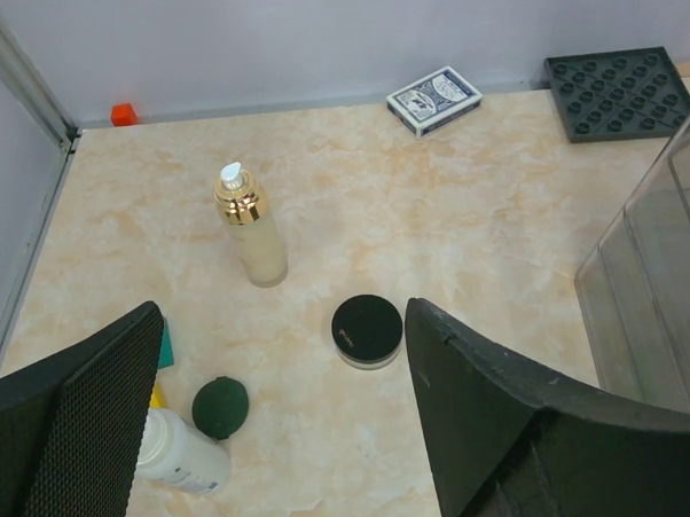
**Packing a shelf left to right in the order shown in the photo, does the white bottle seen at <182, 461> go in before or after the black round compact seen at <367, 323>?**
before

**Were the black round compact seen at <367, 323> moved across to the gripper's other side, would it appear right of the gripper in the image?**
no

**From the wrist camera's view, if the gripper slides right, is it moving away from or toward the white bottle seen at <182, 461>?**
away from

